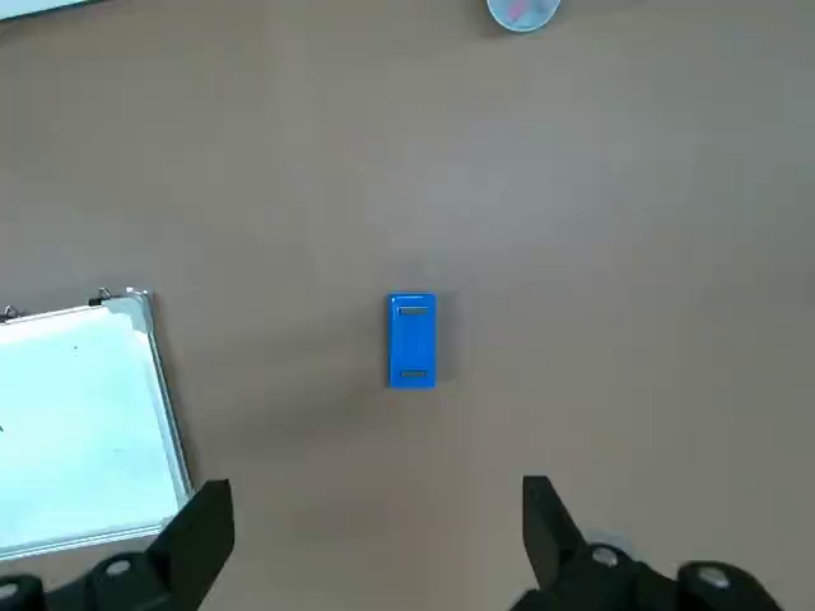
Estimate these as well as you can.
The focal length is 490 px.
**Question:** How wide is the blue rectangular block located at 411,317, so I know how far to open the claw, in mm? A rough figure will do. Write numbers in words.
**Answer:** fifty-one millimetres

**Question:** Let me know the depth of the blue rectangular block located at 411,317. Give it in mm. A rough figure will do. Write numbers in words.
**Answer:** five hundred fifty-two millimetres

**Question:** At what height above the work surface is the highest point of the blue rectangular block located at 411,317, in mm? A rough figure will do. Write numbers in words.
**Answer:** thirty-five millimetres

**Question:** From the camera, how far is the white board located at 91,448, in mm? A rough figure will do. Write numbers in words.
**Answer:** six hundred millimetres

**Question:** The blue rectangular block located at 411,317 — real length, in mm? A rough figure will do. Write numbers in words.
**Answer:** one hundred six millimetres

